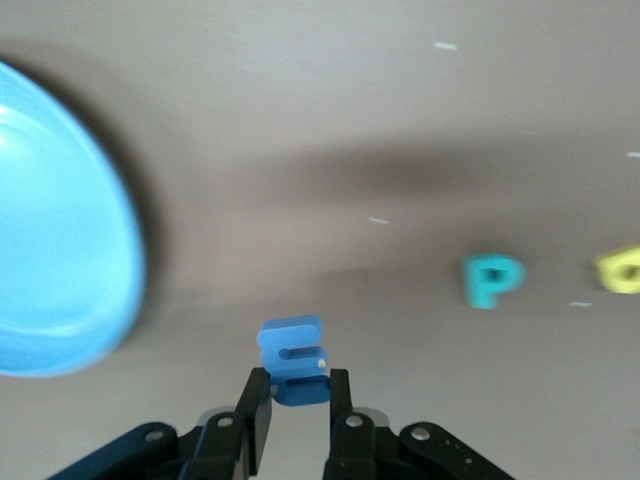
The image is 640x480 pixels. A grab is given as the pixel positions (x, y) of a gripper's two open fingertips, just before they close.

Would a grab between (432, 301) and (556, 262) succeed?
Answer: Yes

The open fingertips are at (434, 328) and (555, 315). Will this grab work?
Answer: No

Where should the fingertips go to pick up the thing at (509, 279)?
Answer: [[450, 284], [533, 276]]

